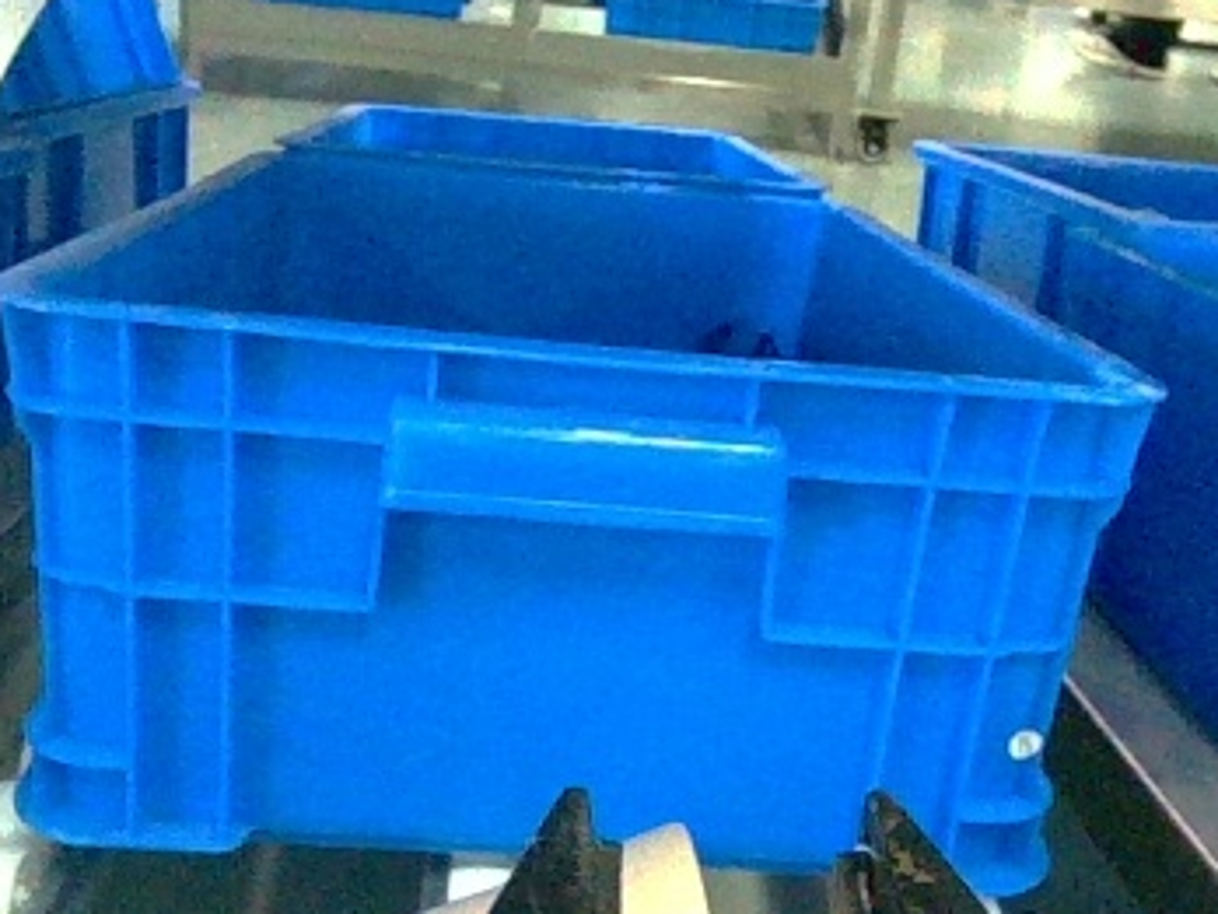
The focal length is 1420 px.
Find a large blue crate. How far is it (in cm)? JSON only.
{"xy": [474, 492], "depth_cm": 36.0}
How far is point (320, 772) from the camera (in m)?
0.408
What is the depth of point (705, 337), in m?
0.792
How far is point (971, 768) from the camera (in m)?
0.410
